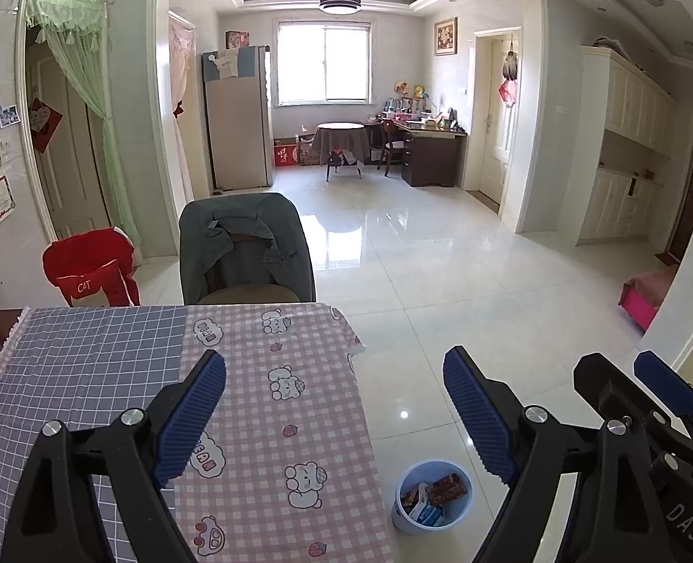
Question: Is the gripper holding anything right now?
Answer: No, the gripper's jaws are open and not holding anything.

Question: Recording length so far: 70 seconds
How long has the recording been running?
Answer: 70 seconds

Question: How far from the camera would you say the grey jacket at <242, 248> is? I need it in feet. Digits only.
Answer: 4.2

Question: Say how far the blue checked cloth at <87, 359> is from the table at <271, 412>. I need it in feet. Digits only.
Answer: 1.5

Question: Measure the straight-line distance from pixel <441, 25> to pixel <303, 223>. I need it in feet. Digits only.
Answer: 11.9

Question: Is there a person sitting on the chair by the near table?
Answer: No, nobody is sitting there.

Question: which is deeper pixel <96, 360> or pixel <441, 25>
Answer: pixel <441, 25>

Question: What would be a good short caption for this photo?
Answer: Bright tiled living space seen over a gripper

